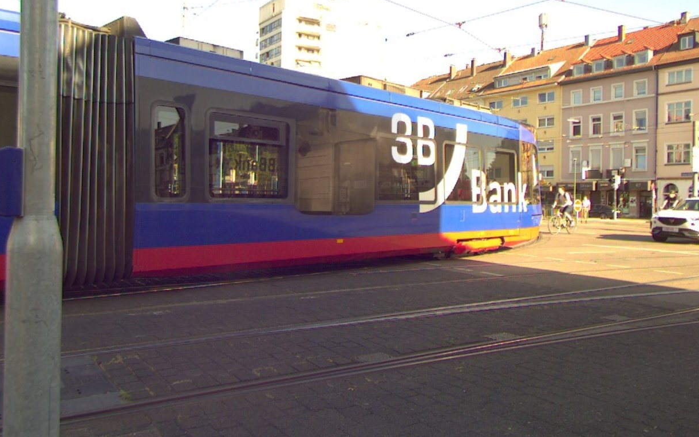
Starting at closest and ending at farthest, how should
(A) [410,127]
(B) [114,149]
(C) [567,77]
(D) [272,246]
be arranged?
1. (B) [114,149]
2. (D) [272,246]
3. (A) [410,127]
4. (C) [567,77]

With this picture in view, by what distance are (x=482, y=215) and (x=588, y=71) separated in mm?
56239

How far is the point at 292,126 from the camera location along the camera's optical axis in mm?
8819

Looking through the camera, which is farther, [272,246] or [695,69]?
[695,69]

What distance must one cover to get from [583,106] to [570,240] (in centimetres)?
5124

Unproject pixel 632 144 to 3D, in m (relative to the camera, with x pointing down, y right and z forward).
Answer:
(-7.31, 28.28, 60.68)

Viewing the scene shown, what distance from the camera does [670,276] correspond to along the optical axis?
1043 cm

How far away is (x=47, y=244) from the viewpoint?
6.12m

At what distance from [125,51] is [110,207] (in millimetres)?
1903

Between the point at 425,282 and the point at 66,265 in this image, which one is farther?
the point at 425,282

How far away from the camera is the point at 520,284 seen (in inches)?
352

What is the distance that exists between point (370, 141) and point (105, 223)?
8371mm

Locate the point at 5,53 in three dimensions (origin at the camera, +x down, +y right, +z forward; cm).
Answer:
(-176, -383, 579)

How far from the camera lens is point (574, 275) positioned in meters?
10.3

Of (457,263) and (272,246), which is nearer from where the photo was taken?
(272,246)

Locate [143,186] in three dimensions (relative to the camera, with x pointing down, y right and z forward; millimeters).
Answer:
(-397, -2667, 7034)

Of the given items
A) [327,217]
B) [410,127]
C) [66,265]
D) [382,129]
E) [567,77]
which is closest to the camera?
[66,265]

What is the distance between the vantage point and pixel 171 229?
7.24 m

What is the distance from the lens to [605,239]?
18590mm

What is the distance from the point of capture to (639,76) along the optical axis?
196 ft

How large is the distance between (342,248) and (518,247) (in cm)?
711

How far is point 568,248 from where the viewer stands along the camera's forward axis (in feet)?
49.9

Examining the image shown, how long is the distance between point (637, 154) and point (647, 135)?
214 cm
